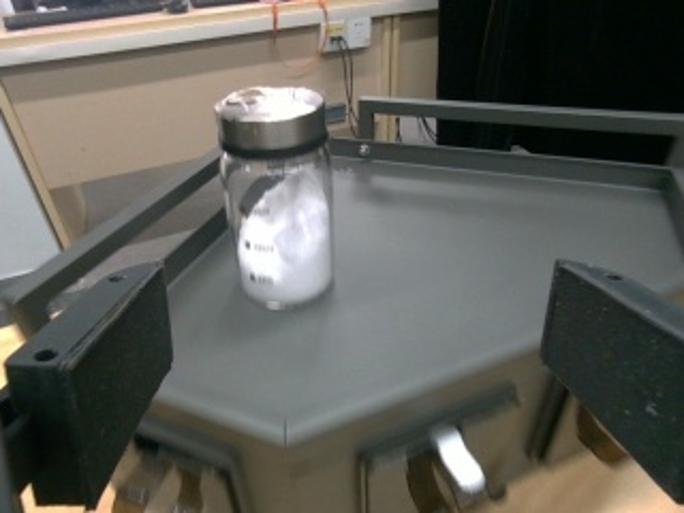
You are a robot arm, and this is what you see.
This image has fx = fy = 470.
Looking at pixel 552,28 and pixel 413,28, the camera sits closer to pixel 552,28.
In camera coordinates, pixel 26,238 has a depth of 5 feet.
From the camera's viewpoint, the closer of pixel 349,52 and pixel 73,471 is pixel 73,471.
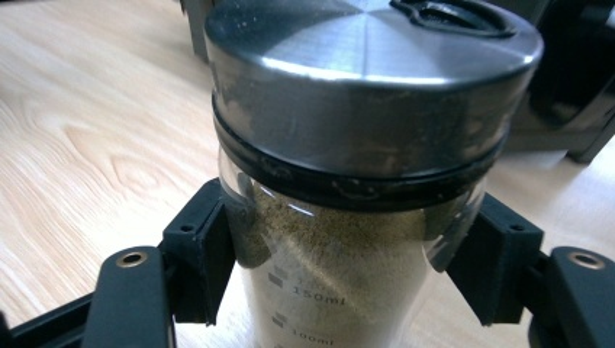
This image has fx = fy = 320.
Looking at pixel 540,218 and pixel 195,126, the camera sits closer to pixel 540,218.
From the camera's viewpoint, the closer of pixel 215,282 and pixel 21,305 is pixel 215,282.
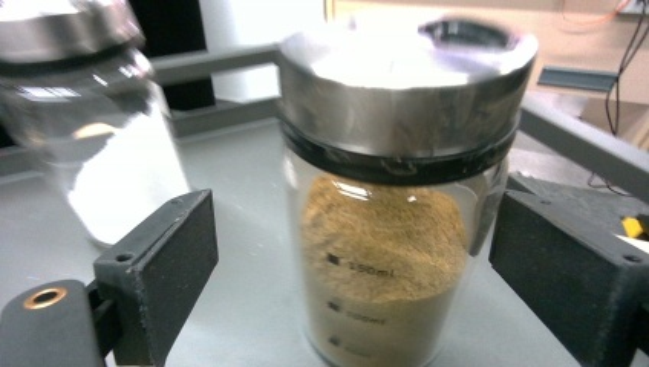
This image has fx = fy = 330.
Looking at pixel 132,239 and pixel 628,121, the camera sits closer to pixel 132,239.
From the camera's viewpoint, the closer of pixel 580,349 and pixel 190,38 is pixel 580,349.
